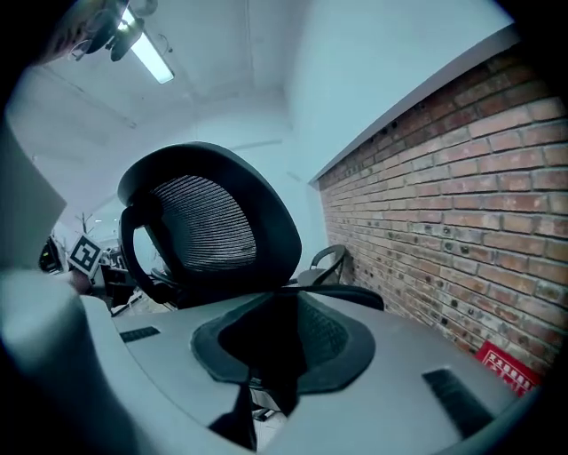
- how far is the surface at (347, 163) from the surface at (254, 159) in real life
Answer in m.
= 1.30
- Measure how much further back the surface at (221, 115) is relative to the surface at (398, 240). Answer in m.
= 0.99
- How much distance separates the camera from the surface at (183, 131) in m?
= 1.57
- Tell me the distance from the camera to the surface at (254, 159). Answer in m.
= 1.76
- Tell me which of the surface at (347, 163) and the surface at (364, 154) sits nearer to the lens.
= surface at (364, 154)
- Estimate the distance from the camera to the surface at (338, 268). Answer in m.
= 1.20
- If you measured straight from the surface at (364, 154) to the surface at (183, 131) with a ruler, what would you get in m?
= 2.55
